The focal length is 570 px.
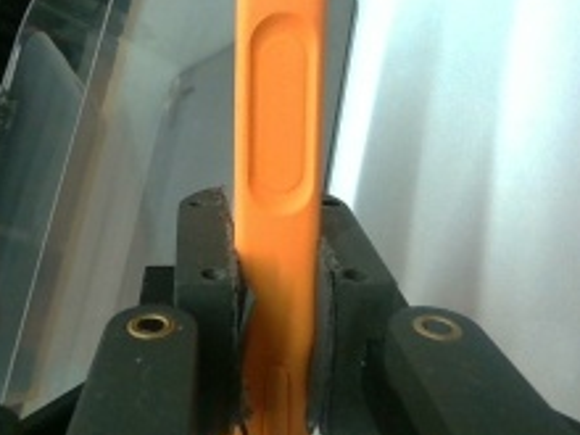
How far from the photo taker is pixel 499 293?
0.161 metres

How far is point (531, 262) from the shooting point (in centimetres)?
15.7

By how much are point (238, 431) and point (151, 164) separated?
0.275 meters

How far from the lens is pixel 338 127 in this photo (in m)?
0.227

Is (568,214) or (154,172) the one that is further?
(154,172)

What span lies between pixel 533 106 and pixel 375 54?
72 mm

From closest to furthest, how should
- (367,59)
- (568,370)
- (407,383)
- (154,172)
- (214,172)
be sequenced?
(407,383) → (568,370) → (367,59) → (214,172) → (154,172)

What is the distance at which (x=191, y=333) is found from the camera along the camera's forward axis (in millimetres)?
70

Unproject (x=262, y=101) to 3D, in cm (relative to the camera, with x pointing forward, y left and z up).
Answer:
(8.1, 0.4, 1.7)

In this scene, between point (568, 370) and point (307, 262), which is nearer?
point (307, 262)

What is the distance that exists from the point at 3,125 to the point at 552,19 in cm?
26.3

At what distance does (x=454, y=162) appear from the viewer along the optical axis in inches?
7.19

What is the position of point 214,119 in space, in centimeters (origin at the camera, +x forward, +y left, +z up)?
(30.3, 4.1, 5.2)

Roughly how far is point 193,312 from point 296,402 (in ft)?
0.075

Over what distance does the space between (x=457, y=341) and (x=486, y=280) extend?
96 millimetres

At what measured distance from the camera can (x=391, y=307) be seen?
8.3 centimetres

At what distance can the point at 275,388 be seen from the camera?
8.7 centimetres

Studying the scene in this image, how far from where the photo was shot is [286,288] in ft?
0.282

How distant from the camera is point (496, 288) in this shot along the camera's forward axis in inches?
6.37

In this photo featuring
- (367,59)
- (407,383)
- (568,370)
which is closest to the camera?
(407,383)

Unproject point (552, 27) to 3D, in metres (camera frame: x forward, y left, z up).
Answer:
(0.171, -0.073, 0.054)

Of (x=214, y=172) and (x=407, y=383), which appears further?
(x=214, y=172)

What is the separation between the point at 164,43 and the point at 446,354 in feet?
0.928
